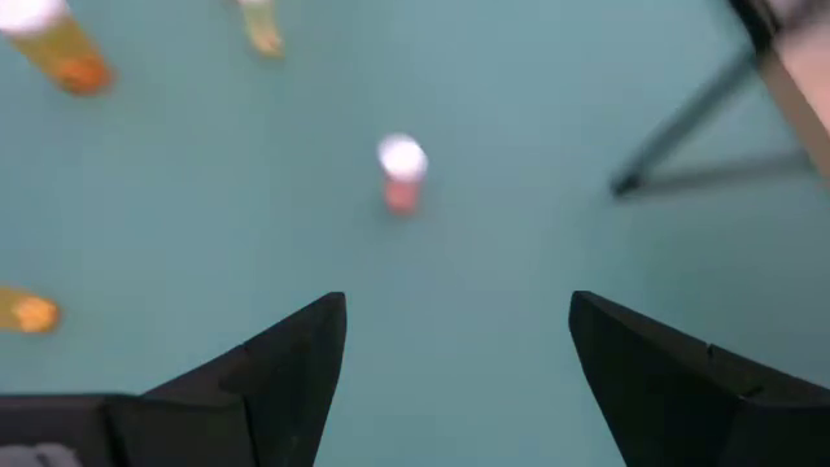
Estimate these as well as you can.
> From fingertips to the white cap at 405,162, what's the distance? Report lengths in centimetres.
The gap from the gripper tips to the white cap at 405,162 is around 15.9 cm.
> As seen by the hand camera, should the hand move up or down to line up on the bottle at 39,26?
To aim directly at the bottle at 39,26, the end effector must shift, in its own camera frame, up.
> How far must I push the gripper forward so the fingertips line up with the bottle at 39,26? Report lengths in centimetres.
The approach-axis offset between the TCP and the bottle at 39,26 is 20.9 cm.
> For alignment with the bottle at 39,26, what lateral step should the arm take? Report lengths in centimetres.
Measured left/right from the fingertips, the bottle at 39,26 sits 26.0 cm left.
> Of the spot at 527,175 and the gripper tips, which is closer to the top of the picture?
The spot at 527,175 is closer to the top edge than the gripper tips.
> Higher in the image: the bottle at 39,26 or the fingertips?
The bottle at 39,26 is higher in the image.
